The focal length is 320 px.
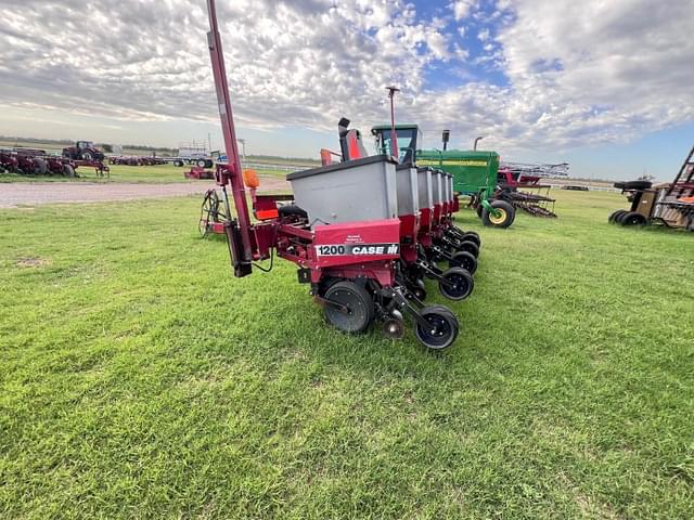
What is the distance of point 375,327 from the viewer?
3223mm

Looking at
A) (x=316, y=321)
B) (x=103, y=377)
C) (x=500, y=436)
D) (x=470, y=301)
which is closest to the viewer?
(x=500, y=436)

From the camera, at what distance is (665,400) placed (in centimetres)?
239

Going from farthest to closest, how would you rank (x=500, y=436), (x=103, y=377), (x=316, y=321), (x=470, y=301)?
(x=470, y=301) > (x=316, y=321) > (x=103, y=377) > (x=500, y=436)

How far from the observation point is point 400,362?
2.69 metres

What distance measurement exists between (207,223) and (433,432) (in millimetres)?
6310

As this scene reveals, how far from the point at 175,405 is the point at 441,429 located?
1772 millimetres

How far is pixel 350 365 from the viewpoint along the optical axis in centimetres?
267

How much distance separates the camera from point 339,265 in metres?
2.98

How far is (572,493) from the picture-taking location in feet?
5.61

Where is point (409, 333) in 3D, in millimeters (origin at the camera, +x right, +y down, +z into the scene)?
(613, 719, 3168)

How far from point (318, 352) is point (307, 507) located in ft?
4.30

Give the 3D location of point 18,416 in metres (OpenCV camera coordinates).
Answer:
(-2.05, 0.98, 2.02)

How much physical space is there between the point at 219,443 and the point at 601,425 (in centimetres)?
246

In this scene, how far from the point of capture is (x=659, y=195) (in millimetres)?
10602

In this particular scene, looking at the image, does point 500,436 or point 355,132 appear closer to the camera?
point 500,436

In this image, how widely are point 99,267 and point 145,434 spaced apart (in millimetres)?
3925

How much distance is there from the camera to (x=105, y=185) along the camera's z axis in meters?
17.2

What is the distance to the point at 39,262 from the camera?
191 inches

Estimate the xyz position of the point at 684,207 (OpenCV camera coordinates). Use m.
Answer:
(10.37, -1.61, 9.90)

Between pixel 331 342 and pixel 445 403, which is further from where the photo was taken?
pixel 331 342

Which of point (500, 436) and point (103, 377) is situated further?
point (103, 377)

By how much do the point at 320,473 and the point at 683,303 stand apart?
5.20m
